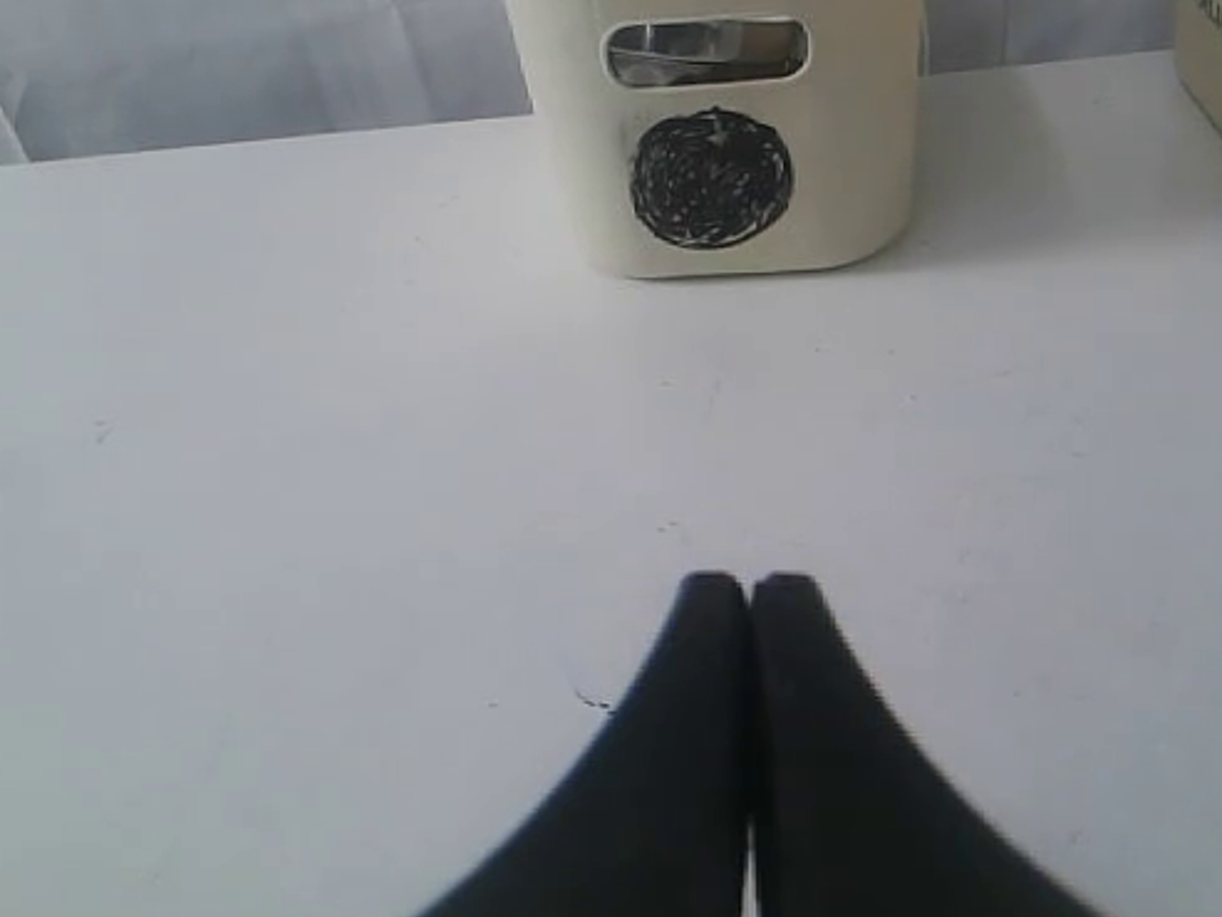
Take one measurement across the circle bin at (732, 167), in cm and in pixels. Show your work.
Real span ≈ 15.6 cm
Edges: (522, 57), (921, 36)
Span in the image = sqrt((921 - 522)^2 + (57 - 36)^2) = 400 px
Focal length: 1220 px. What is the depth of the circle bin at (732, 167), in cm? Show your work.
Distance = focal length * real span / span in the image = 1220 * 15.6 / 400 = 47.6 cm
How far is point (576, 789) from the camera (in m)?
0.08
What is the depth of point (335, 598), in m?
0.38
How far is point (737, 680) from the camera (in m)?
0.09
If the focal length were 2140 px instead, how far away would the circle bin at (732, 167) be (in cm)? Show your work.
Distance = focal length * real span / span in the image = 2140 * 15.6 / 400 = 83.5 cm
